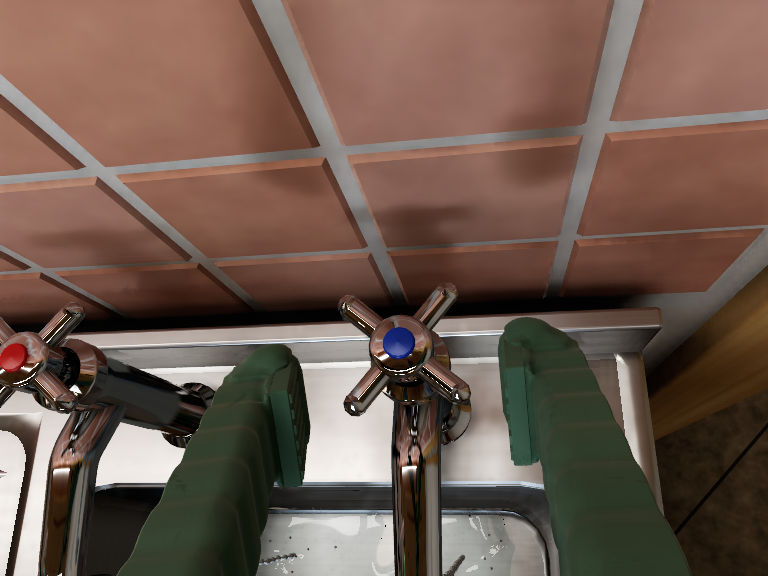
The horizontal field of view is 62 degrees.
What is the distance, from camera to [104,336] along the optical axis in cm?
43.4

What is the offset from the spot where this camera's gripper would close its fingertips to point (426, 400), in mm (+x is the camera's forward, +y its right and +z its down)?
(68, 13, 16)

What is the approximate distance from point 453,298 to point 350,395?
61 mm

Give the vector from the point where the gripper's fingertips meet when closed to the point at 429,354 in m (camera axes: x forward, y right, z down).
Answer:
(0.037, 0.012, -0.009)

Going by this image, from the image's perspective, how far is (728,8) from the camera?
0.178 m

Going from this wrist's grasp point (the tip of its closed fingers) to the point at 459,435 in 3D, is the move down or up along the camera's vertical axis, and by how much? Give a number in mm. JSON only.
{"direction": "down", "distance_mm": 62}

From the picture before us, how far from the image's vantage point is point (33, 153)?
0.250 meters

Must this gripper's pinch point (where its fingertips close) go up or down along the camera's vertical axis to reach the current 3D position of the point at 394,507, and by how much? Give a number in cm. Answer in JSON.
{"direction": "down", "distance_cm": 6.5}

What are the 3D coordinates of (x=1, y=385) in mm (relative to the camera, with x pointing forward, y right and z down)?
(297, -178, 45)

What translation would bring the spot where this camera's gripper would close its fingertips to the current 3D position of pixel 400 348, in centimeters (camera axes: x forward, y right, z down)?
(3.4, 0.0, -1.1)

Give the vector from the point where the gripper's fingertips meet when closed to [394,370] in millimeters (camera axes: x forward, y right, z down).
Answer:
(35, -2, -2)

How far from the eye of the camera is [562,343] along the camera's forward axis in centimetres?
21.0

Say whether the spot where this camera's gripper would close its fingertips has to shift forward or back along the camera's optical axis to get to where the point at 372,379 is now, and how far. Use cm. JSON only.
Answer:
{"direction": "forward", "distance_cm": 3.8}

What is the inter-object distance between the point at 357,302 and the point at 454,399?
60 mm

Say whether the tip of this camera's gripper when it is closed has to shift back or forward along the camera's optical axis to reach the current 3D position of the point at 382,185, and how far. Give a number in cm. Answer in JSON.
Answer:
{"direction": "forward", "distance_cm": 4.3}

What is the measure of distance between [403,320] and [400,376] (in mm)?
24

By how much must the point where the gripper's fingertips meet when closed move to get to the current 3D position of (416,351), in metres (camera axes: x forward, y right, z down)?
(0.036, 0.007, -0.010)

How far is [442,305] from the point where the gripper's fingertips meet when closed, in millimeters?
57

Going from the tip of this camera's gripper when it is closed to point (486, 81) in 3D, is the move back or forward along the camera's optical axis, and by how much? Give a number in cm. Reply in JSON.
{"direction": "back", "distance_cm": 2.3}

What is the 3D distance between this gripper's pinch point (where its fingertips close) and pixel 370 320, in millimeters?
53
